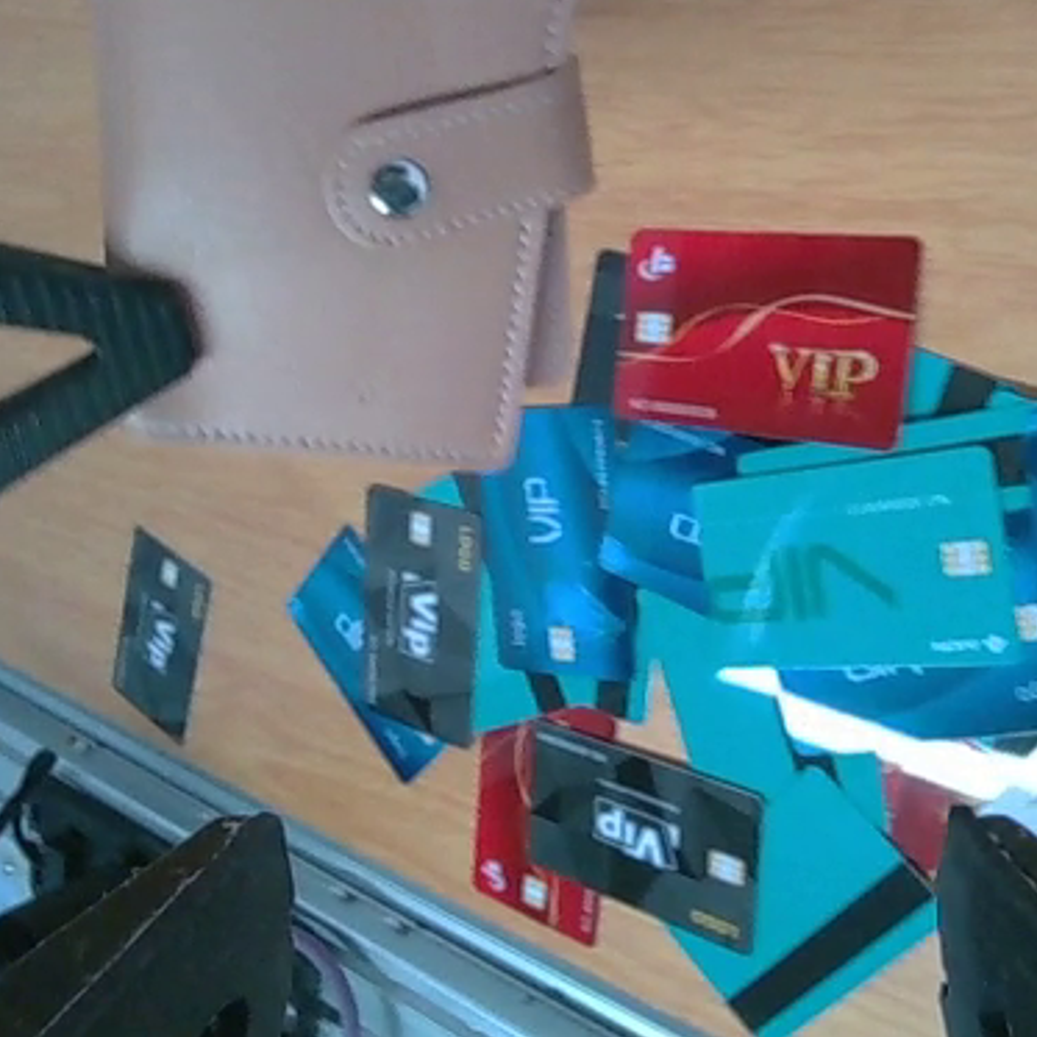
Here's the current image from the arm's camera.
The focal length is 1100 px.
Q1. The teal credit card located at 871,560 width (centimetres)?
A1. Looks like 5.3 cm.

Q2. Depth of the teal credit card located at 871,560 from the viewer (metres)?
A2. 0.283 m.

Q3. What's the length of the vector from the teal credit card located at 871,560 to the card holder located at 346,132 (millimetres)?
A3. ~172 mm

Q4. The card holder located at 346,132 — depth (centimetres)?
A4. About 17.8 cm from the camera.

